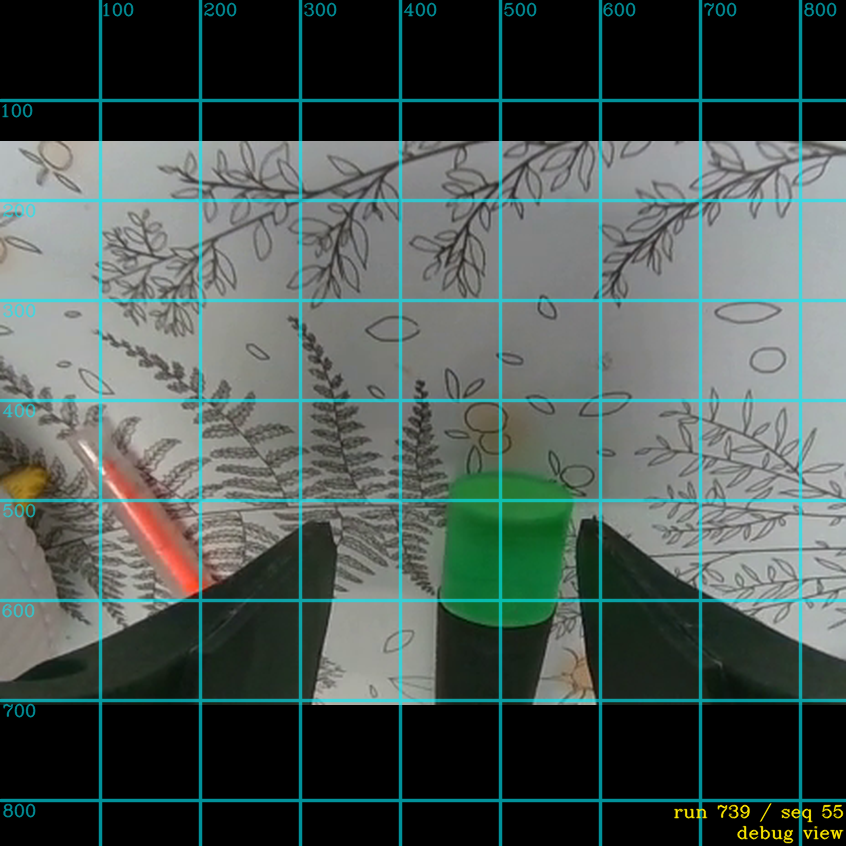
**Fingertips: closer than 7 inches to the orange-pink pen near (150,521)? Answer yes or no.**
Yes

